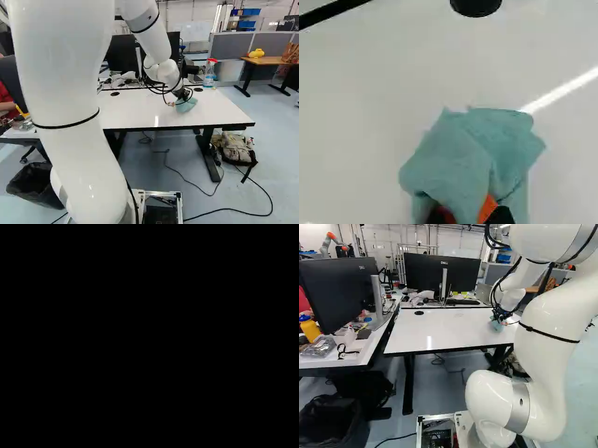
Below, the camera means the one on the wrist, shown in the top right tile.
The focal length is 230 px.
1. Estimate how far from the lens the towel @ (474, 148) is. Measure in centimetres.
14.8 cm
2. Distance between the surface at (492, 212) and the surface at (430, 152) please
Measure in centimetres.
6.0 cm
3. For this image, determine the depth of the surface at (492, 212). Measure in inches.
4.9 in
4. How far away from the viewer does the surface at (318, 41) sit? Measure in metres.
0.412 m
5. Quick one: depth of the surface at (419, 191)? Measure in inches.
5.5 in
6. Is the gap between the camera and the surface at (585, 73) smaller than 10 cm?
no
